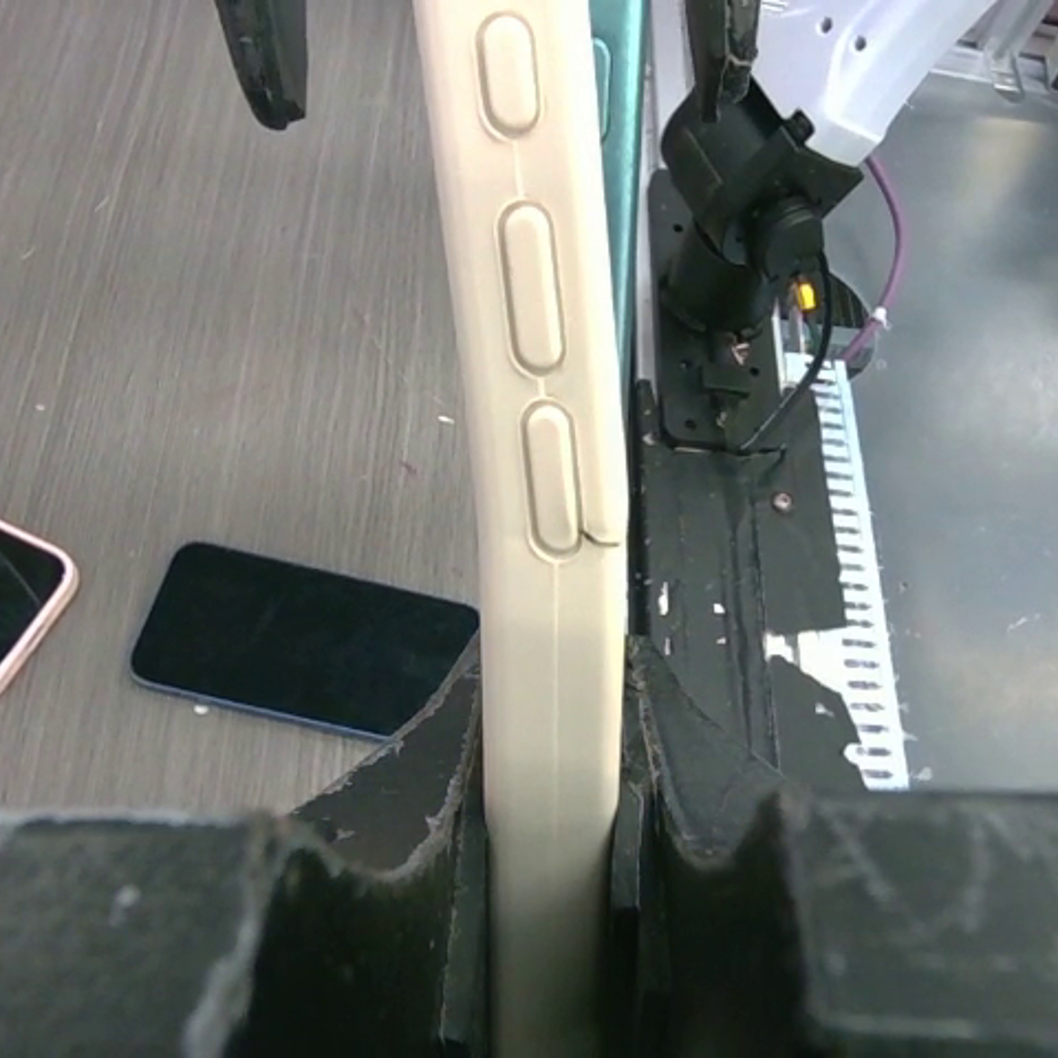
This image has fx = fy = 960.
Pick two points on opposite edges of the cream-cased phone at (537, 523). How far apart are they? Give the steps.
Physical size ≈ 1.2 cm
Endpoints: (480, 528), (627, 516)
Apparent size = √((627 - 480)² + (528 - 516)²) = 147 px
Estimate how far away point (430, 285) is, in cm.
53.6
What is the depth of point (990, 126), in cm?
69.8
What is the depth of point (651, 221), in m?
0.568
